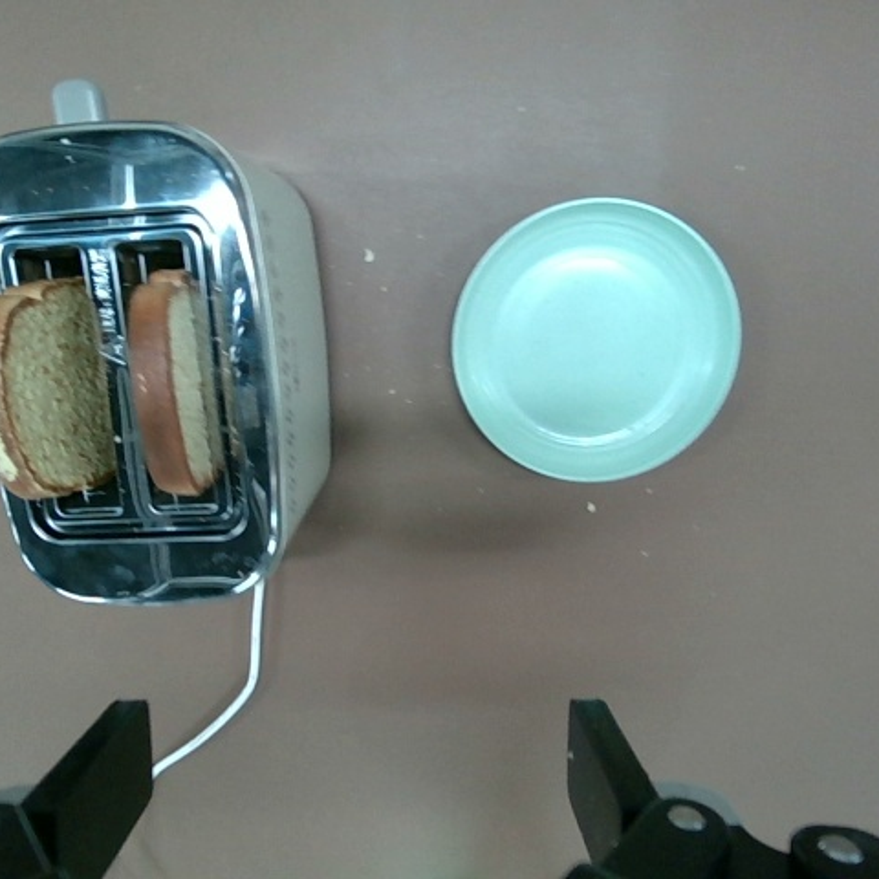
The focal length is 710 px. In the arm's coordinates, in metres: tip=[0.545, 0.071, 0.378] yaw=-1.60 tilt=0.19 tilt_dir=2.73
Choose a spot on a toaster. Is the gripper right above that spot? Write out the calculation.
Toaster: pixel (110, 202)
Going straight down, the gripper lands at: (429, 394)
Offset right in the picture ~ -0.142 m
Offset up in the picture ~ 0.130 m
Picture right, in the arm's axes = (cos(yaw), sin(yaw)) = (cos(-1.60), sin(-1.60)) = (-0.029, -1.000)
Picture up, in the arm's axes = (-sin(yaw), cos(yaw)) = (1.000, -0.029)
Move = offset right * picture right + offset up * picture up = -0.142 * (-0.029, -1.000) + 0.130 * (1.000, -0.029) = (0.134, 0.138) m
New position = tip + move = (0.545, 0.071) + (0.134, 0.138) = (0.679, 0.209) m
Length of the move = sqrt(0.134**2 + 0.138**2) = 0.192 m
Lined up (within 0.02 m)? 0.192 >= 0.02, so no
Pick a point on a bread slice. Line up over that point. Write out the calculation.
Bread slice: pixel (37, 383)
Going straight down, the gripper lands at: (429, 394)
Offset right in the picture ~ -0.176 m
Offset up in the picture ~ 0.048 m
Picture right, in the arm's axes = (cos(yaw), sin(yaw)) = (cos(-1.60), sin(-1.60)) = (-0.029, -1.000)
Picture up, in the arm's axes = (-sin(yaw), cos(yaw)) = (1.000, -0.029)
Move = offset right * picture right + offset up * picture up = -0.176 * (-0.029, -1.000) + 0.048 * (1.000, -0.029) = (0.053, 0.175) m
New position = tip + move = (0.545, 0.071) + (0.053, 0.175) = (0.598, 0.246) m
Length of the move = sqrt(0.053**2 + 0.175**2) = 0.183 m
Lined up before the move (within 0.02 m)? 0.183 >= 0.02, so no
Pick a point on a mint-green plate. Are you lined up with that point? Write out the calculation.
Mint-green plate: pixel (597, 330)
Going straight down, the gripper lands at: (429, 394)
Offset right in the picture ~ 0.123 m
Offset up in the picture ~ 0.048 m
Picture right, in the arm's axes = (cos(yaw), sin(yaw)) = (cos(-1.60), sin(-1.60)) = (-0.029, -1.000)
Picture up, in the arm's axes = (-sin(yaw), cos(yaw)) = (1.000, -0.029)
Move = offset right * picture right + offset up * picture up = 0.123 * (-0.029, -1.000) + 0.048 * (1.000, -0.029) = (0.044, -0.124) m
New position = tip + move = (0.545, 0.071) + (0.044, -0.124) = (0.589, -0.053) m
Length of the move = sqrt(0.044**2 + (-0.124)**2) = 0.132 m
Lined up (within 0.02 m)? 0.132 >= 0.02, so no
